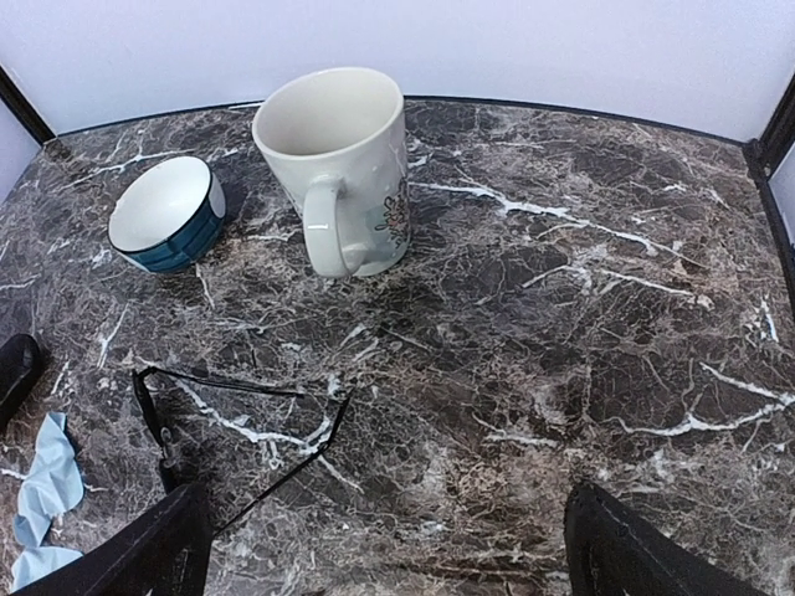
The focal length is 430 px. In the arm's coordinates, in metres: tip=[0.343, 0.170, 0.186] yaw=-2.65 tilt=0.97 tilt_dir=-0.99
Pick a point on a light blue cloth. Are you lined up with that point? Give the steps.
Light blue cloth: pixel (51, 491)
Spot straight below the gripper: (424, 517)
Offset right in the image ≈ -0.320 m
Offset up in the image ≈ -0.016 m, ignoring height (the point only appears above the landing spot because of the viewpoint)
Image right, in the arm's axes = (cos(yaw), sin(yaw)) = (cos(-2.65), sin(-2.65)) = (-0.882, -0.472)
Image up, in the arm's axes = (-sin(yaw), cos(yaw)) = (0.472, -0.882)
Move = offset right × image right + offset up × image up = -0.320 × (-0.882, -0.472) + (-0.016) × (0.472, -0.882) = (0.275, 0.165) m
Goal = tip + move = (0.343, 0.170) + (0.275, 0.165) = (0.618, 0.335) m
Length of the move = √(0.275² + 0.165²) = 0.321 m
Lined up (within 0.02 m)? 0.321 ≥ 0.02, so no
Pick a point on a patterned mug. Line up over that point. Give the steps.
Patterned mug: pixel (329, 130)
Spot straight below the gripper: (424, 517)
Offset right in the image ≈ -0.049 m
Offset up in the image ≈ 0.235 m
Image right, in the arm's axes = (cos(yaw), sin(yaw)) = (cos(-2.65), sin(-2.65)) = (-0.882, -0.472)
Image up, in the arm's axes = (-sin(yaw), cos(yaw)) = (0.472, -0.882)
Move = offset right × image right + offset up × image up = -0.049 × (-0.882, -0.472) + 0.235 × (0.472, -0.882) = (0.154, -0.184) m
Goal = tip + move = (0.343, 0.170) + (0.154, -0.184) = (0.497, -0.014) m
Length of the move = √(0.154² + (-0.184)²) = 0.240 m
Lined up before the move (within 0.02 m)? 0.240 ≥ 0.02, so no
